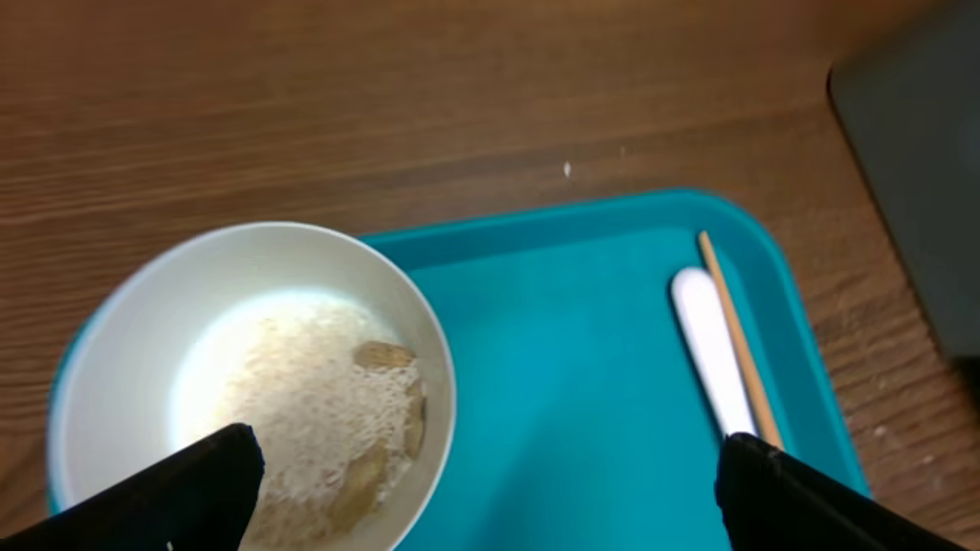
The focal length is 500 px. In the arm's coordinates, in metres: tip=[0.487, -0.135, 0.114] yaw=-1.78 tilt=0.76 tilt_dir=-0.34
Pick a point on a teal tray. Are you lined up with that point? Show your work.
Teal tray: at (579, 473)
Spot straight below the gripper: (454, 438)
Offset right in the picture ≈ 0.053 m
Offset up in the picture ≈ -0.013 m
Picture right, in the arm's axes = (cos(yaw), sin(yaw)) = (cos(-1.78), sin(-1.78)) = (-0.208, -0.978)
Picture up, in the arm's axes = (-sin(yaw), cos(yaw)) = (0.978, -0.208)
Move = offset right × picture right + offset up × picture up = 0.053 × (-0.208, -0.978) + (-0.013) × (0.978, -0.208) = (-0.024, -0.049) m
New position = tip + move = (0.487, -0.135) + (-0.024, -0.049) = (0.463, -0.184) m
Distance to move = √((-0.024)² + (-0.049)²) = 0.055 m
Lined up (within 0.02 m)? 0.055 ≥ 0.02, so no
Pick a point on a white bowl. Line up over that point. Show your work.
White bowl: at (247, 260)
Spot straight below the gripper: (454, 438)
Offset right in the picture ≈ -0.078 m
Offset up in the picture ≈ 0.060 m
Picture right, in the arm's axes = (cos(yaw), sin(yaw)) = (cos(-1.78), sin(-1.78)) = (-0.208, -0.978)
Picture up, in the arm's axes = (-sin(yaw), cos(yaw)) = (0.978, -0.208)
Move = offset right × picture right + offset up × picture up = -0.078 × (-0.208, -0.978) + 0.060 × (0.978, -0.208) = (0.075, 0.064) m
New position = tip + move = (0.487, -0.135) + (0.075, 0.064) = (0.562, -0.071) m
Distance to move = √(0.075² + 0.064²) = 0.099 m
Lined up before the move (within 0.02 m)? 0.099 ≥ 0.02, so no
